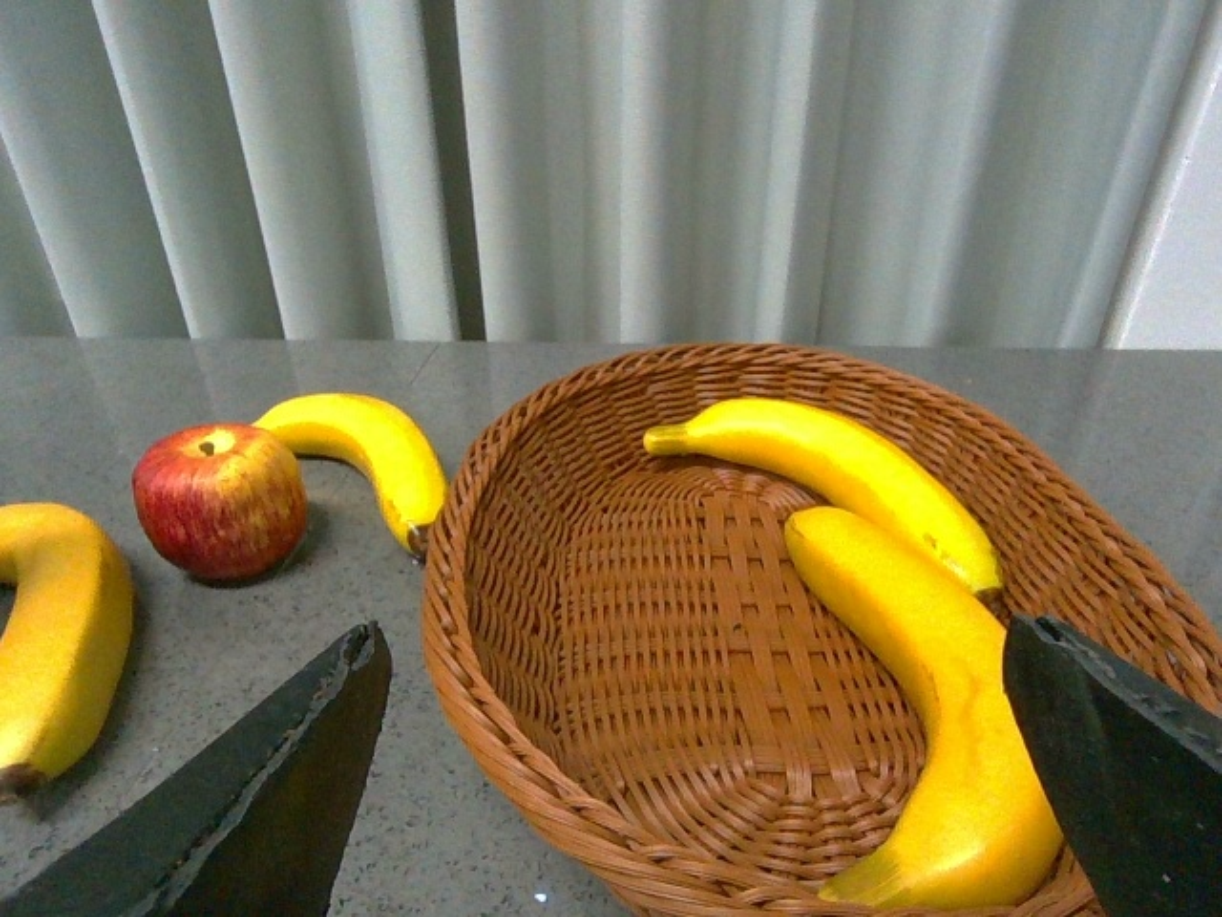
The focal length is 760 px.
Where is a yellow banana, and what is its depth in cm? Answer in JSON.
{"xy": [808, 444], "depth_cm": 38.8}
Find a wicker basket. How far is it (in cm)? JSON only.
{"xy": [638, 669], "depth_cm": 29.7}
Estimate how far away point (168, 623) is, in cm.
33.5
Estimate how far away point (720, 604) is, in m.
0.33
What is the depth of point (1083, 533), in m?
0.29
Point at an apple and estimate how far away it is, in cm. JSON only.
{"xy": [218, 491], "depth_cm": 33.1}
